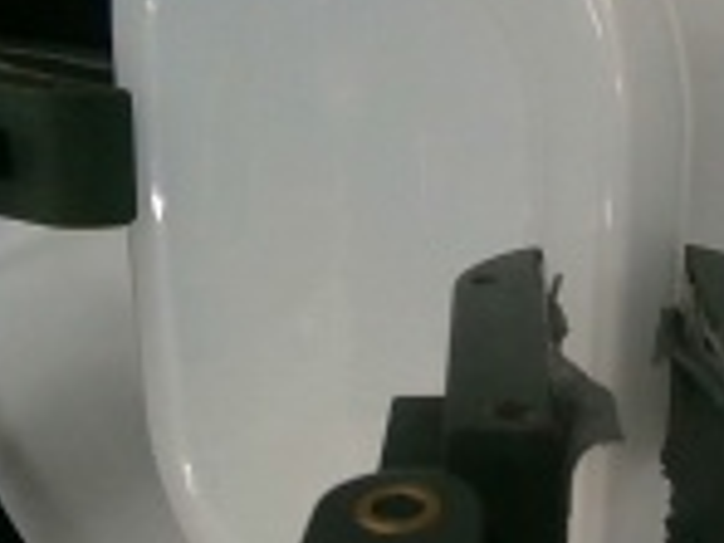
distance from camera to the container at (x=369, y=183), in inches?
around 5.7 inches
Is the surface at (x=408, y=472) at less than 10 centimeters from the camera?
yes
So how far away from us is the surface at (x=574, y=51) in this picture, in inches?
around 3.8 inches
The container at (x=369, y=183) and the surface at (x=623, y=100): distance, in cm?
around 5.6 centimeters
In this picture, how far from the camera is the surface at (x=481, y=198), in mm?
around 120 millimeters
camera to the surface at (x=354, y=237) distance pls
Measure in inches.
around 6.0 inches
